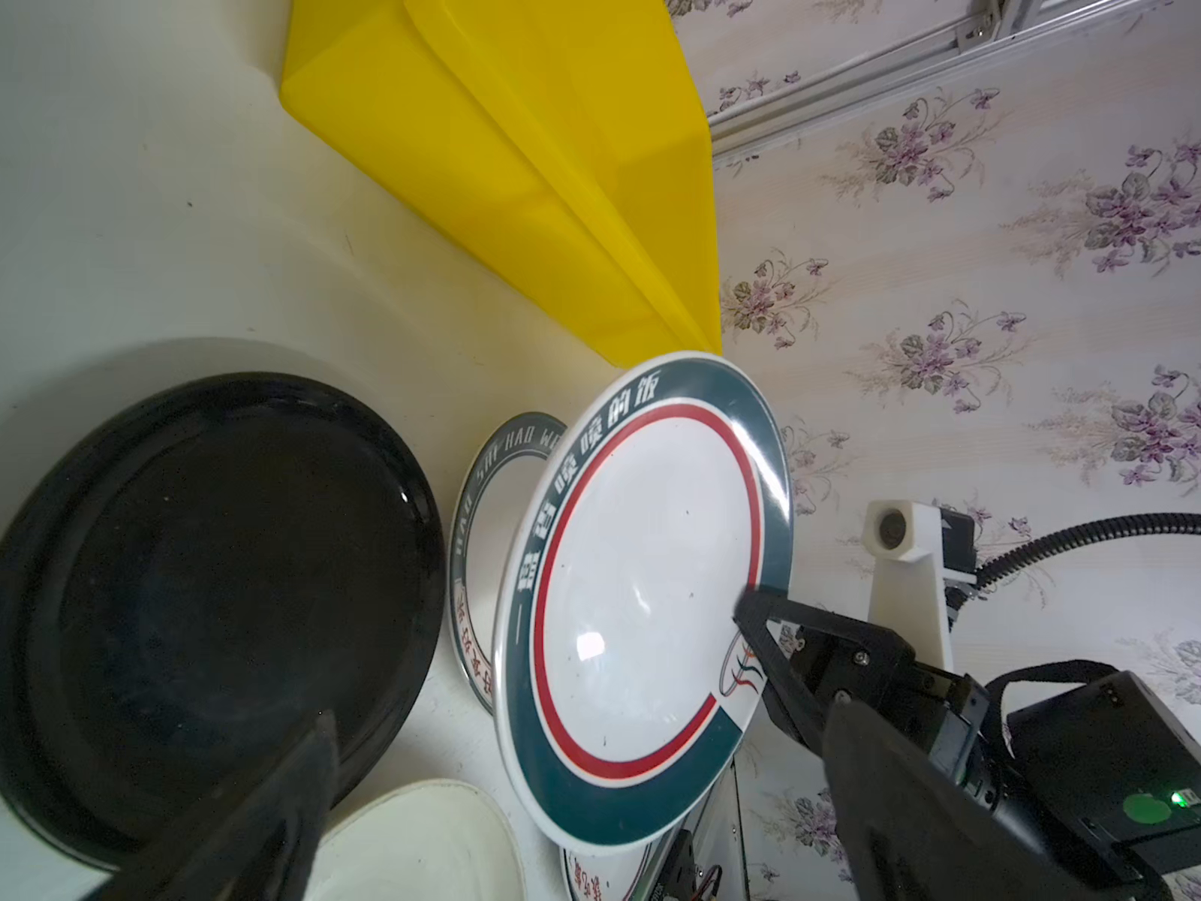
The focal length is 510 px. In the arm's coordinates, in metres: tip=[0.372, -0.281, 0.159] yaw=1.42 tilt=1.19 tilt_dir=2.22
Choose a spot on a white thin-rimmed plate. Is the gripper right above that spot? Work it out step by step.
White thin-rimmed plate: pixel (657, 523)
Spot straight below the gripper: (191, 678)
Offset right in the image: about 0.109 m
Offset up in the image: about 0.050 m
Image right, in the arm's axes = (cos(yaw), sin(yaw)) = (cos(1.42), sin(1.42)) = (0.150, 0.989)
Image up, in the arm's axes = (-sin(yaw), cos(yaw)) = (-0.989, 0.150)
Move = offset right * image right + offset up * image up = 0.109 * (0.150, 0.989) + 0.050 * (-0.989, 0.150) = (-0.033, 0.115) m
New position = tip + move = (0.372, -0.281) + (-0.033, 0.115) = (0.339, -0.166) m
Distance to move = sqrt((-0.033)^2 + 0.115^2) = 0.120 m
Lined up (within 0.02 m)? 0.120 >= 0.02, so no
